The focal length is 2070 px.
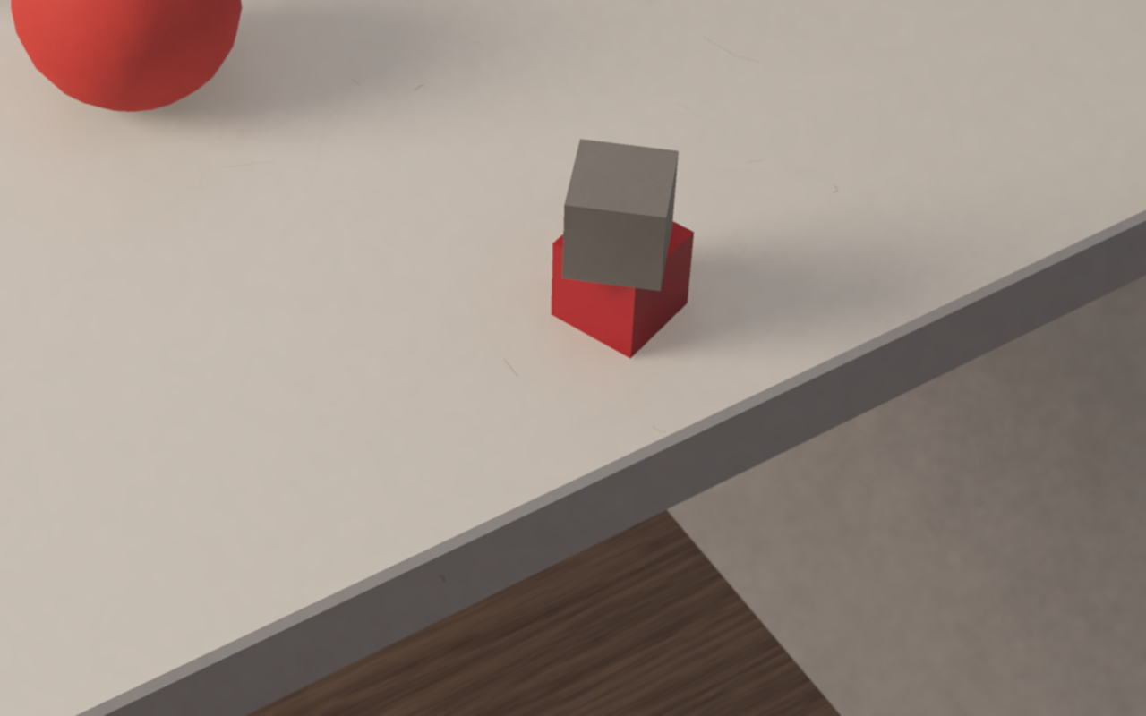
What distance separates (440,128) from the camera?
2.005 feet

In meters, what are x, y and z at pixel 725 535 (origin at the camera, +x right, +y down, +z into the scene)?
(0.109, 0.127, 1.479)

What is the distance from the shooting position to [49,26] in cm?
57.5

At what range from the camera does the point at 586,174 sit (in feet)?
1.707

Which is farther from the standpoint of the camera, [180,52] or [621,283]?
[180,52]

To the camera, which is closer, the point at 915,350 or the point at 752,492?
the point at 915,350

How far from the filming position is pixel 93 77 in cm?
58.0

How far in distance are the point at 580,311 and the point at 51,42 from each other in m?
0.168

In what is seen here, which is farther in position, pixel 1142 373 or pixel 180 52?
pixel 1142 373

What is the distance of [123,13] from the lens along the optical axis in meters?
0.570

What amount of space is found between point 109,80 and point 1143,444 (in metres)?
0.613

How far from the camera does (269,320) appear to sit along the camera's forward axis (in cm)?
55.5

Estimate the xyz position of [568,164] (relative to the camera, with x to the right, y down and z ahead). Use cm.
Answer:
(-0.1, -5.6, 60.1)

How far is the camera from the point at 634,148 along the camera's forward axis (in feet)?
1.732

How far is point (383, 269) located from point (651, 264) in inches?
3.38

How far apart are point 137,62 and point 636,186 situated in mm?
154

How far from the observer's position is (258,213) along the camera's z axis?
58.4 centimetres

